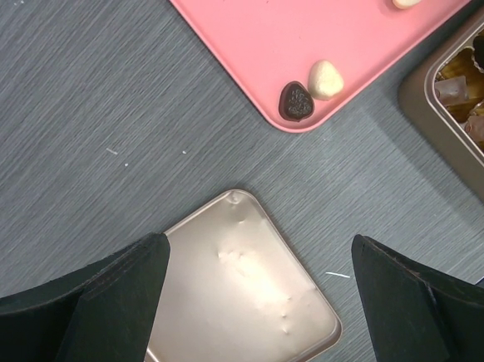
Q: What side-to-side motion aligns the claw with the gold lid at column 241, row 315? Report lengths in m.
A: 0.022 metres to the left.
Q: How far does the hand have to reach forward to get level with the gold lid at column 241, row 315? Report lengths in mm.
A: About 39 millimetres.
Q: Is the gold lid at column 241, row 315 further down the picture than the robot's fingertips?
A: Yes.
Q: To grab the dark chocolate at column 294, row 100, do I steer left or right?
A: Right.
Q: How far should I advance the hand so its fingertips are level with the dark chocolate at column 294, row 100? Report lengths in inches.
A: About 6.2 inches.
